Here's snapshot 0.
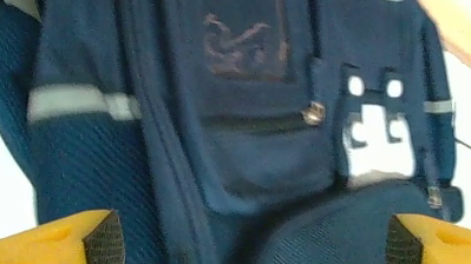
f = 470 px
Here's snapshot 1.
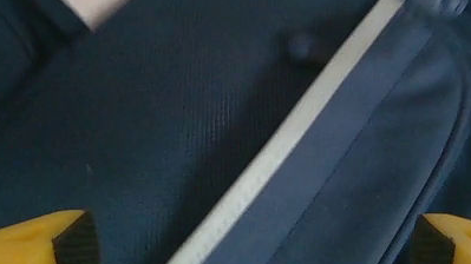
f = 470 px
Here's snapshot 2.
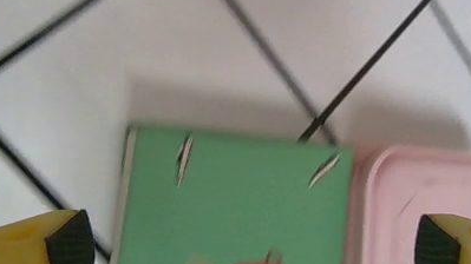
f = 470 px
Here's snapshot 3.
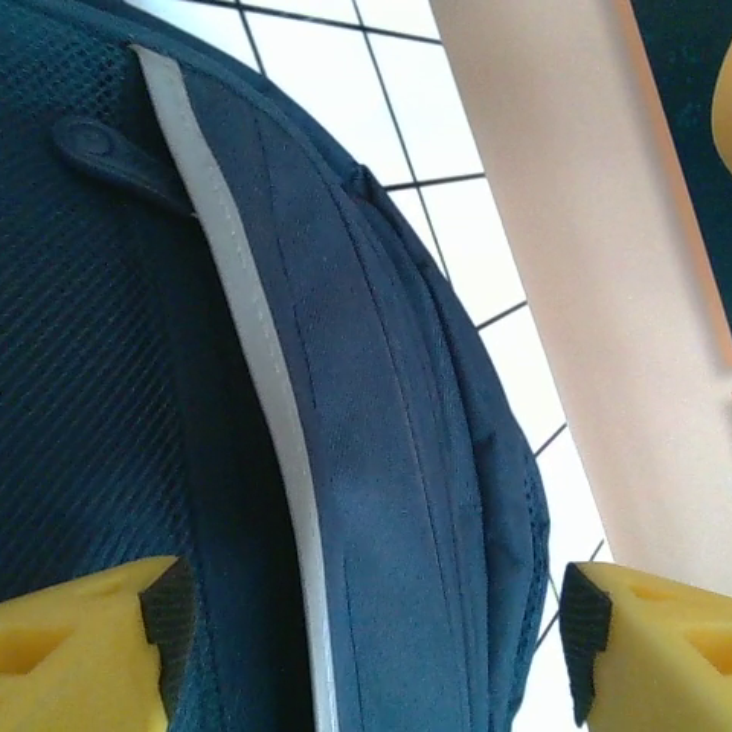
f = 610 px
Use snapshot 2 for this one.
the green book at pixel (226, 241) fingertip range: 7.6cm
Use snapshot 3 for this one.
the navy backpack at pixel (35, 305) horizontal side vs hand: left
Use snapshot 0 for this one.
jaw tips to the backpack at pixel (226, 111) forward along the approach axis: 14.0cm
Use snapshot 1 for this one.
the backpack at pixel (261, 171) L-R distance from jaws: right by 0.4cm
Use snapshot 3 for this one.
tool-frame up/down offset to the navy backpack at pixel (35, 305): up by 3.5cm
